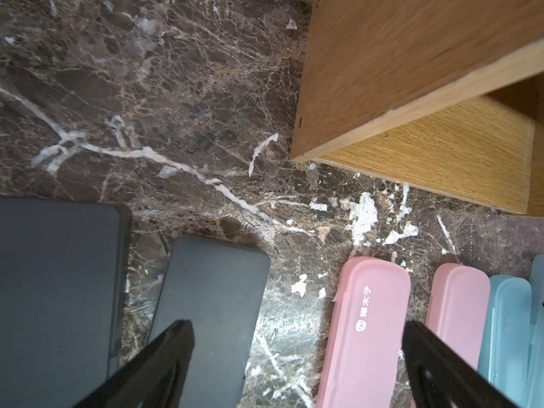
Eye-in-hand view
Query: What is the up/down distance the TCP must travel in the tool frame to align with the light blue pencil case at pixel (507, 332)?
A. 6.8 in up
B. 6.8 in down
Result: B.
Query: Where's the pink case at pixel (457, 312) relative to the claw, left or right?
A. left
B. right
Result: B.
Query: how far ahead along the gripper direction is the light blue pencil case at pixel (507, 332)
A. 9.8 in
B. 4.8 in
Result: B.
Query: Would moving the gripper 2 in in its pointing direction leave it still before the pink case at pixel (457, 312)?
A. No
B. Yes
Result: B.
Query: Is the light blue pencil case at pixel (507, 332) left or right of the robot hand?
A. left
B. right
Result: B.
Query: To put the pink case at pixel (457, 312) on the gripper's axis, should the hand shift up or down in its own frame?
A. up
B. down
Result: B.
